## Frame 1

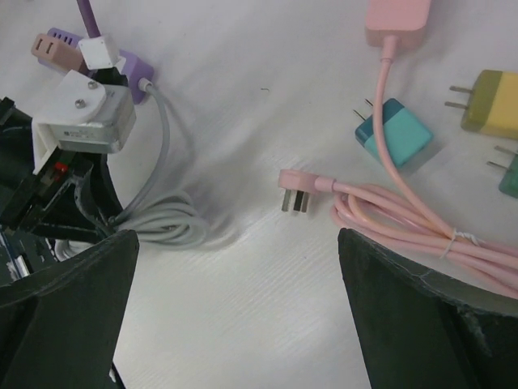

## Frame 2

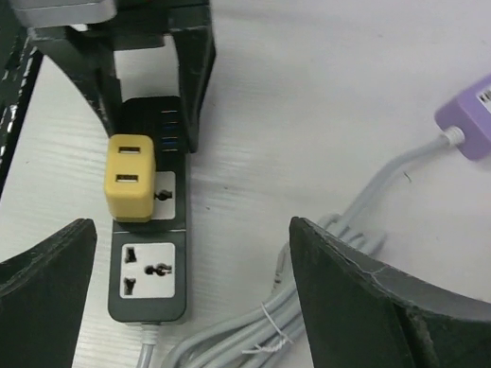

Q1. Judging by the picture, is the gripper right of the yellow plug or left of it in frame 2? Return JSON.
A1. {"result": "right"}

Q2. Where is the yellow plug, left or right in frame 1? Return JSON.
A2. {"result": "right"}

